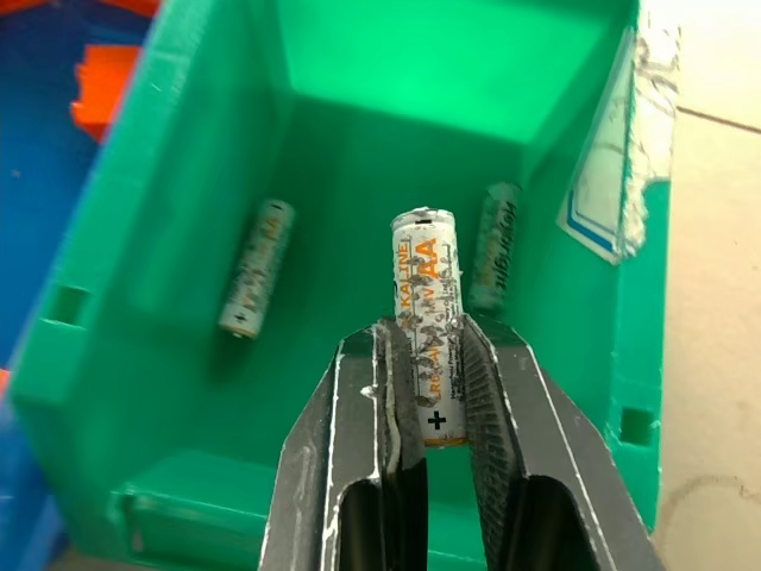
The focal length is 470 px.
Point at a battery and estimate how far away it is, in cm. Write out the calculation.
Location: (426, 267)
Endpoints: (424, 207), (433, 445)
Apparent size = sqrt((433 - 424)^2 + (445 - 207)^2) = 238 px
Physical size: about 4.9 cm
Distance from the camera = focal length * physical size / apparent size = 470 * 4.9 / 238 = 9.7 cm
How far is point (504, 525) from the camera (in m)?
0.061
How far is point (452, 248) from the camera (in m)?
0.101
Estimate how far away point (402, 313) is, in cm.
9.6
